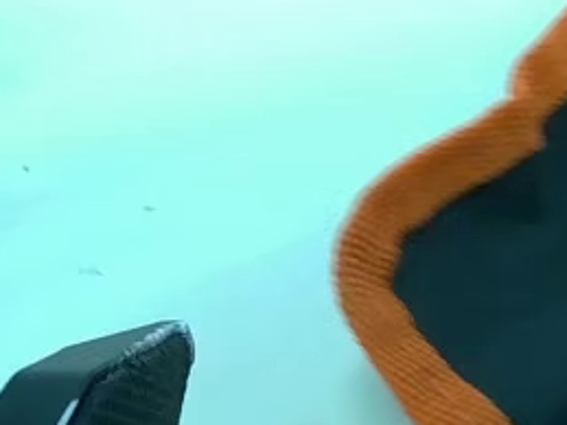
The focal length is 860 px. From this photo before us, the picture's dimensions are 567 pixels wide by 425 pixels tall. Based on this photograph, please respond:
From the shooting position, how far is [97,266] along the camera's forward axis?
0.506ft

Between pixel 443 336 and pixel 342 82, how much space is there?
82 millimetres

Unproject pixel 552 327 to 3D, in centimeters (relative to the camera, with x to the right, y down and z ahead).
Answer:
(4.0, 1.7, 12.4)

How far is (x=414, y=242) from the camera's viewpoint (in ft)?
0.385

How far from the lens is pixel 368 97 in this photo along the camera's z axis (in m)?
0.181

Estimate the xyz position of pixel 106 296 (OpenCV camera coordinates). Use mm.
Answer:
(-29, 14, 149)

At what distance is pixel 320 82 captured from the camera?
18.6 centimetres

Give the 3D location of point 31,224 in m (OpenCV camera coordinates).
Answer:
(-0.045, 0.003, 0.163)

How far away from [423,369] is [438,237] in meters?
0.019

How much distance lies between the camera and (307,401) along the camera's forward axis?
127 mm

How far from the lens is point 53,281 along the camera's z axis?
15.3 centimetres

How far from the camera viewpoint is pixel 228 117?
0.180 meters

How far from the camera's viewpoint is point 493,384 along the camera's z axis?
0.119m

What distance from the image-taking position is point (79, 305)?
14.8 cm
